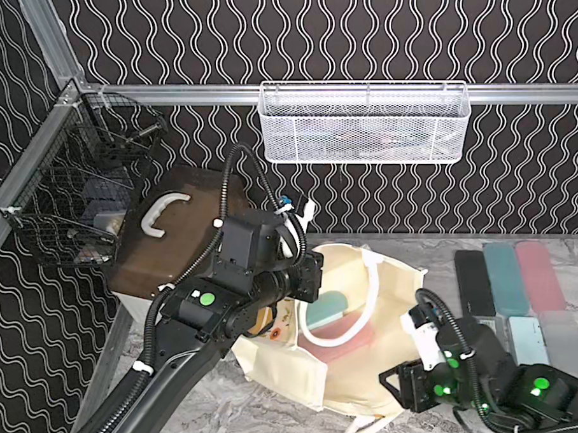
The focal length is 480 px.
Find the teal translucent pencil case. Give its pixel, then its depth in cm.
(508, 286), 110.8 cm
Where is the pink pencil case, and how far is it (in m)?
(545, 292), 1.120 m
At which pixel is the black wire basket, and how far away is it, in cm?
(76, 203), 94.4 cm
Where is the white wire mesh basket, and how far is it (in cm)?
(295, 121), 86.4 cm
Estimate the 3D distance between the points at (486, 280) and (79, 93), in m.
0.94
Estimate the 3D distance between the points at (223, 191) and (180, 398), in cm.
22.6
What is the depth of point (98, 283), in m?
1.02
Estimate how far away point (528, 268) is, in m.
1.15
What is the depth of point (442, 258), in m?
1.17
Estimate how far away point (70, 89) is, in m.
0.91
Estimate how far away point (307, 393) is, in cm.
76.4
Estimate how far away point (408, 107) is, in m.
0.60
